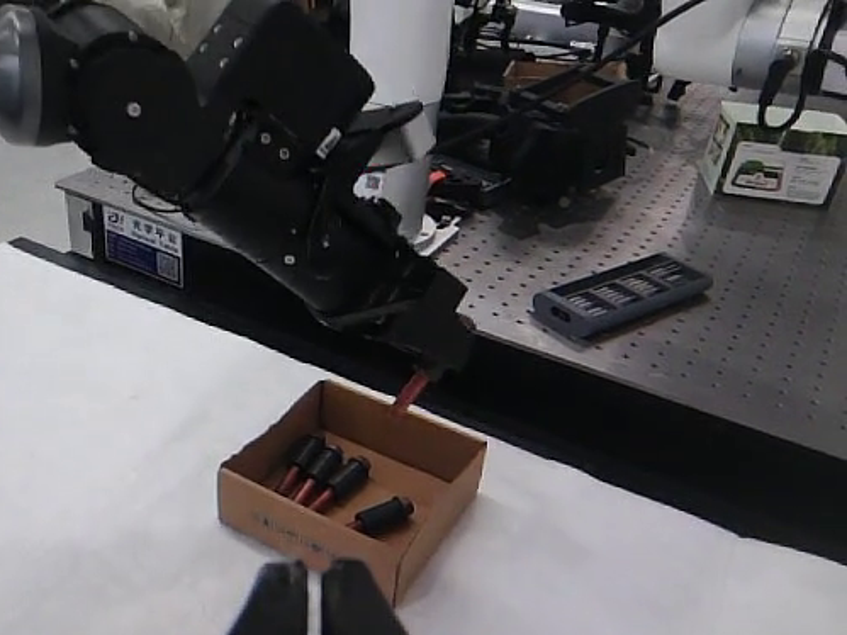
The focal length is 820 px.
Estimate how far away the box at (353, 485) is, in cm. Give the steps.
Physical size: about 15.8 cm
Edges: (252, 442), (450, 527)
Apparent size = sqrt((450 - 252)^2 + (527 - 442)^2) = 215 px
Distance from the camera = focal length * physical size / apparent size = 820 * 15.8 / 215 = 60.3 cm
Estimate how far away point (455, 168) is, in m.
1.015
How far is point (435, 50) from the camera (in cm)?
77.1
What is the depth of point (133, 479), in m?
0.644
